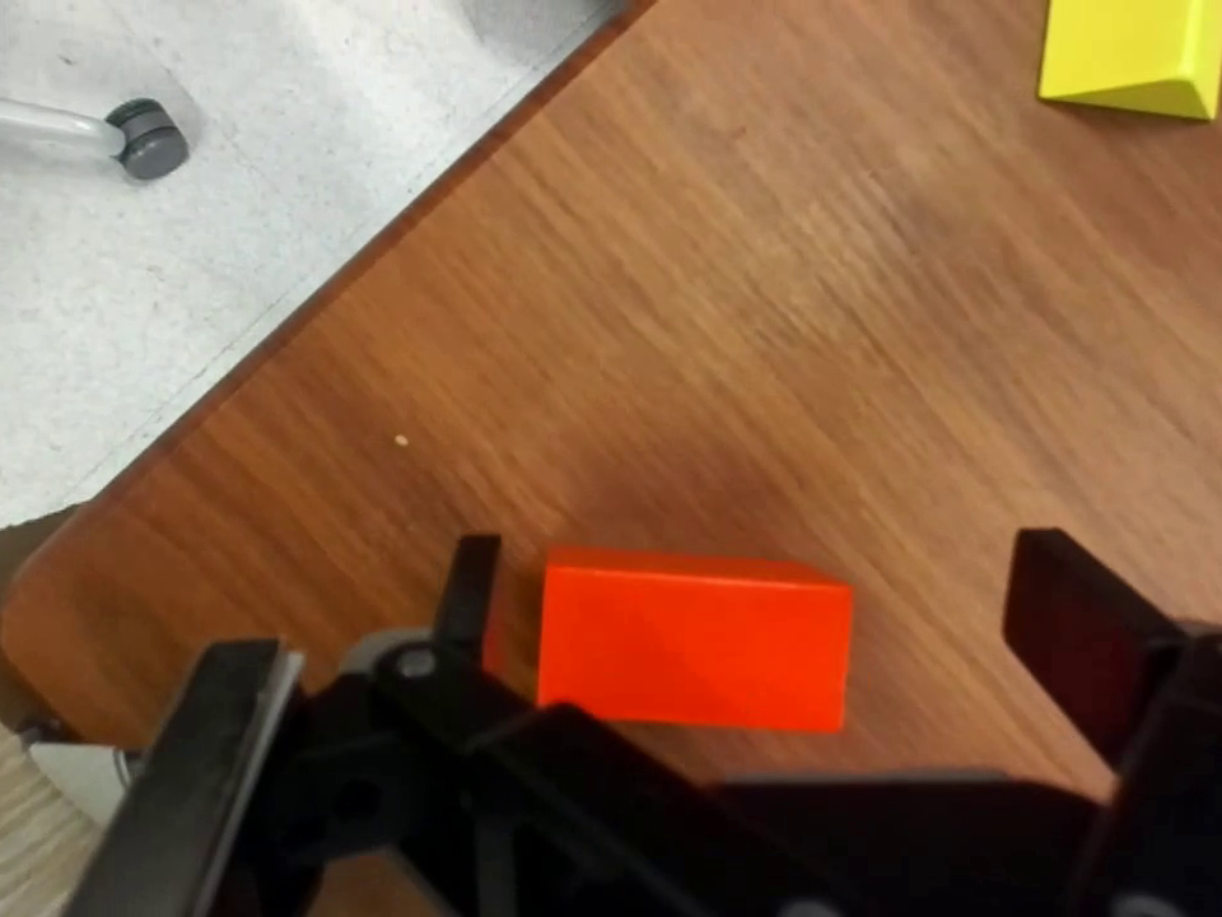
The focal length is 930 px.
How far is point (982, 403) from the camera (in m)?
0.21
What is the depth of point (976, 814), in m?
0.09
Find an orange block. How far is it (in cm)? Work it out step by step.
Pixel: (685, 638)
Edges: (542, 629), (848, 651)
Apparent span = sqrt((848 - 542)**2 + (651 - 629)**2) = 307 px
Actual span ~ 5.8 cm
Distance from the camera = focal length * actual span / apparent span = 930 * 5.8 / 307 = 17.6 cm
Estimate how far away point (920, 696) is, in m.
0.21
